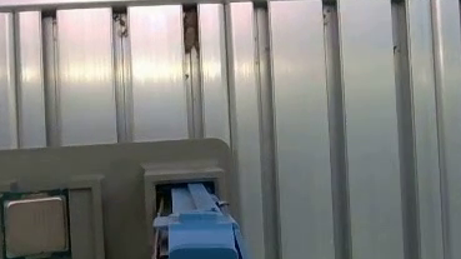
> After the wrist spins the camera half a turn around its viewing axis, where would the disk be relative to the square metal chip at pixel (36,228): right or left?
left
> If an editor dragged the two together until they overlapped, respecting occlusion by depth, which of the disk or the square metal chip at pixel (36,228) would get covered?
the square metal chip
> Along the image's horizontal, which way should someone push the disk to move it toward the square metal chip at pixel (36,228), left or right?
left
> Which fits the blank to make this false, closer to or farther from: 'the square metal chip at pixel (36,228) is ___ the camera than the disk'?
closer to
